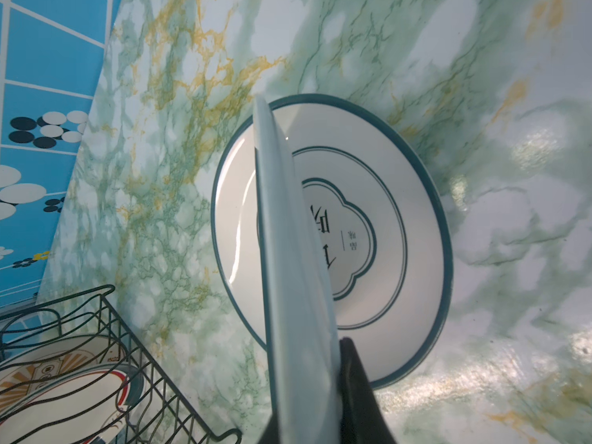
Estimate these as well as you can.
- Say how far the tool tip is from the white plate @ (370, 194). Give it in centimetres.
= 8.9
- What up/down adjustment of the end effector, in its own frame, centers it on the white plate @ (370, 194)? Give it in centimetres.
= up 2.2
